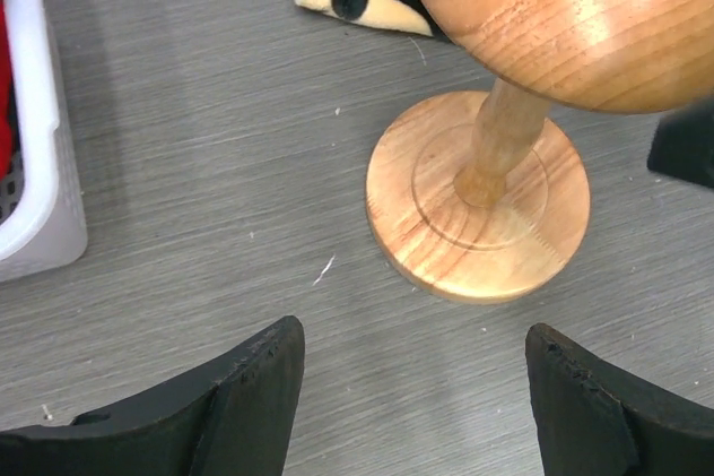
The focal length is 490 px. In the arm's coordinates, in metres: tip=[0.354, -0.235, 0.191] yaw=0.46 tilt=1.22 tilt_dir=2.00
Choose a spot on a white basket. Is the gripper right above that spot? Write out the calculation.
White basket: at (23, 240)
Where the gripper would land: (395, 394)
Error right in the picture ≈ -0.172 m
Error up in the picture ≈ 0.055 m
Picture right, in the arm's axes = (cos(yaw), sin(yaw)) = (cos(0.46), sin(0.46)) = (0.896, 0.444)
Picture up, in the arm's axes = (-sin(yaw), cos(yaw)) = (-0.444, 0.896)
Move = error right × picture right + error up × picture up = -0.172 × (0.896, 0.444) + 0.055 × (-0.444, 0.896) = (-0.179, -0.027) m
Goal = tip + move = (0.354, -0.235) + (-0.179, -0.027) = (0.175, -0.262) m
Length of the move = √((-0.179)² + (-0.027)²) = 0.181 m
Lined up (within 0.02 m)? 0.181 ≥ 0.02, so no
